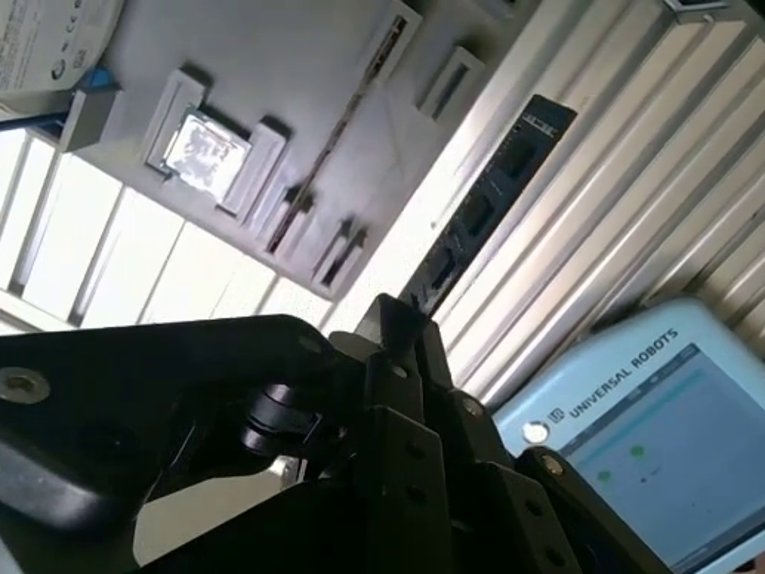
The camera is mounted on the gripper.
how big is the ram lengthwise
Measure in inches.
2.4 inches
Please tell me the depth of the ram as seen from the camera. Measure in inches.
5.8 inches
